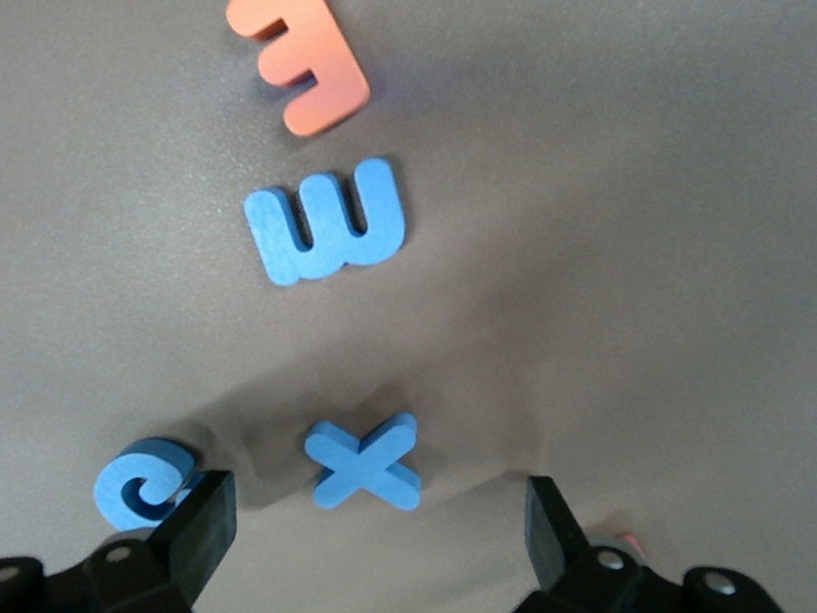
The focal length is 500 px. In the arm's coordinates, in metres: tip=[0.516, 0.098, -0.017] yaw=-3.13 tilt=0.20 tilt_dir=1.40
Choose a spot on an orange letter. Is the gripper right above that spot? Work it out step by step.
Orange letter: at (310, 45)
Going straight down, the gripper lands at: (381, 499)
Error right in the image ≈ -0.007 m
Error up in the image ≈ 0.131 m
Image right, in the arm's axes = (cos(yaw), sin(yaw)) = (cos(-3.13), sin(-3.13)) = (-1.000, -0.012)
Image up, in the arm's axes = (-sin(yaw), cos(yaw)) = (0.012, -1.000)
Move = error right * image right + error up * image up = -0.007 * (-1.000, -0.012) + 0.131 * (0.012, -1.000) = (0.009, -0.131) m
Goal = tip + move = (0.516, 0.098) + (0.009, -0.131) = (0.525, -0.033) m
Distance to move = sqrt(0.009^2 + (-0.131)^2) = 0.131 m
Lined up (within 0.02 m)? 0.131 >= 0.02, so no
